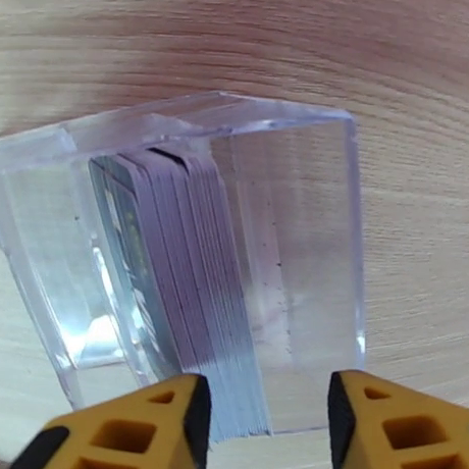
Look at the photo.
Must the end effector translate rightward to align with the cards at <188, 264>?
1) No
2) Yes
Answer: 1
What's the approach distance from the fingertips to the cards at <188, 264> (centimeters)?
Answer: 1.7 centimeters
